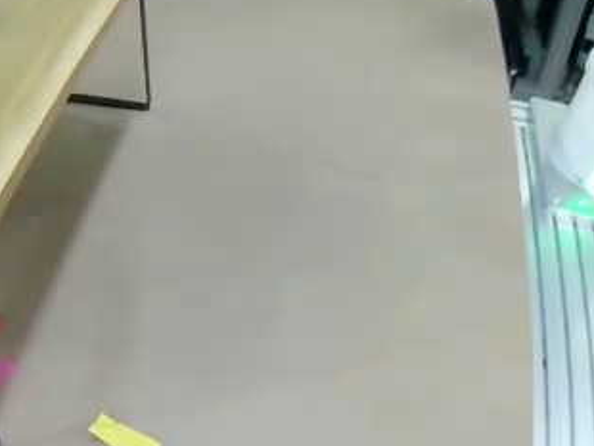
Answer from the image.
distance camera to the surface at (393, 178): 682mm
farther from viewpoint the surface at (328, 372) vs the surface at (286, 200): the surface at (286, 200)
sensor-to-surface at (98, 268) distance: 571mm
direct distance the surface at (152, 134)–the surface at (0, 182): 292mm
